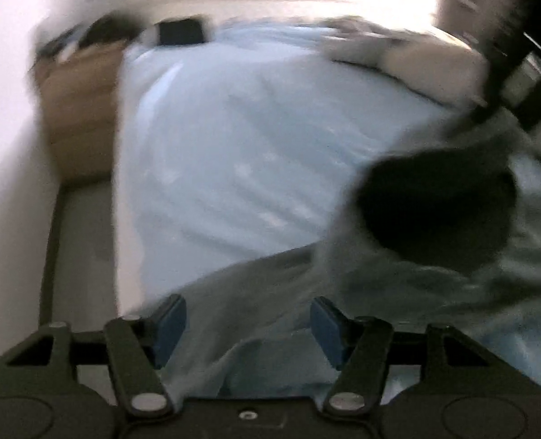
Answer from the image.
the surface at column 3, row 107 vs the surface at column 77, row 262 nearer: the surface at column 3, row 107
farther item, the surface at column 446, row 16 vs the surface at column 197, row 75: the surface at column 446, row 16
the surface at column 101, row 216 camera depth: 1211 millimetres
